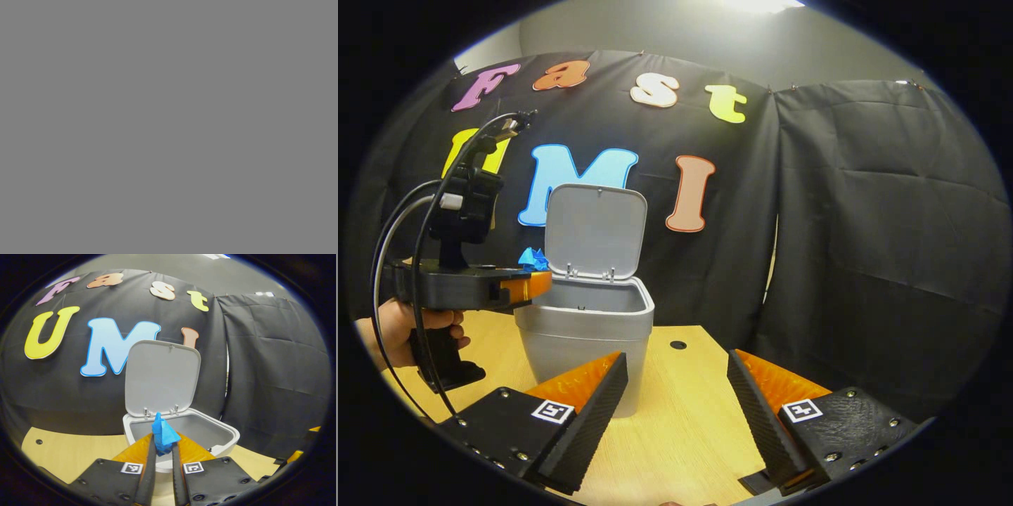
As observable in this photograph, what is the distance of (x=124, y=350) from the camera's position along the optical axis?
0.52 metres

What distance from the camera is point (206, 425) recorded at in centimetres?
26.9

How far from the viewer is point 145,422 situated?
10.83 inches

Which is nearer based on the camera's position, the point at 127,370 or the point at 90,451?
the point at 127,370

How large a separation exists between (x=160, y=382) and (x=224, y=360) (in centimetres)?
86.2

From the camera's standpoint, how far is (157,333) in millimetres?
629

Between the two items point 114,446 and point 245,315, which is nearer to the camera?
point 114,446

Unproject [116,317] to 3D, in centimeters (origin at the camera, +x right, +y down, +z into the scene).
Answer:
(-27.1, -38.9, 47.8)

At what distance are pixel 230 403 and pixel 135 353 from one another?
0.91m

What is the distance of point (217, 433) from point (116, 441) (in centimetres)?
50.5

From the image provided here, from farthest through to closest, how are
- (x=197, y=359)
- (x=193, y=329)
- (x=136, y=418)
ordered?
(x=193, y=329)
(x=197, y=359)
(x=136, y=418)

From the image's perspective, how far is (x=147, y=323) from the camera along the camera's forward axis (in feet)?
1.88

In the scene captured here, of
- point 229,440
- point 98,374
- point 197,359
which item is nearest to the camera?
point 229,440

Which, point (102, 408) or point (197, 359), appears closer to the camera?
point (197, 359)

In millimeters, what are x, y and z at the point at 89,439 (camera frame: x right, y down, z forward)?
(-416, 357, 411)

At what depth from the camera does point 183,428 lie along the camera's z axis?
0.33 meters

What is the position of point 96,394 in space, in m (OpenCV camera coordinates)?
(-0.354, 0.077, 0.477)

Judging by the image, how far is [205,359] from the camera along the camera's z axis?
34.79 inches

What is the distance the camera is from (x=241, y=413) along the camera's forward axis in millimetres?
742

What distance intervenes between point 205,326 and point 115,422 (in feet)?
3.52

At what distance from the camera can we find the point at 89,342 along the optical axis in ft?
1.41

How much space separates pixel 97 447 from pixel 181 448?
53.8 cm

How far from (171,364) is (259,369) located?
832 millimetres
